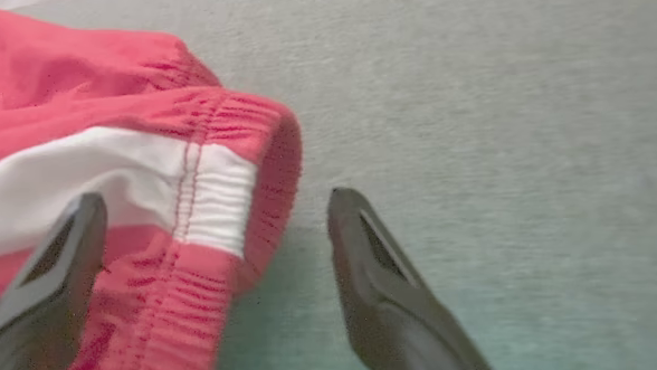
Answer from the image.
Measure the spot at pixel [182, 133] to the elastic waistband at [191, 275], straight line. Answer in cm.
~3.2 centimetres
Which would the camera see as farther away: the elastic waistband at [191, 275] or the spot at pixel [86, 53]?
The spot at pixel [86, 53]
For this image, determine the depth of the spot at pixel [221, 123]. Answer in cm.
~12.1 centimetres
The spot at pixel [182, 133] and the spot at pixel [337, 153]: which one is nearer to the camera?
The spot at pixel [182, 133]
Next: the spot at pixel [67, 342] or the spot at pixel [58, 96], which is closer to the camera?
The spot at pixel [67, 342]
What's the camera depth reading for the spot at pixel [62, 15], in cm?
~31.3 centimetres
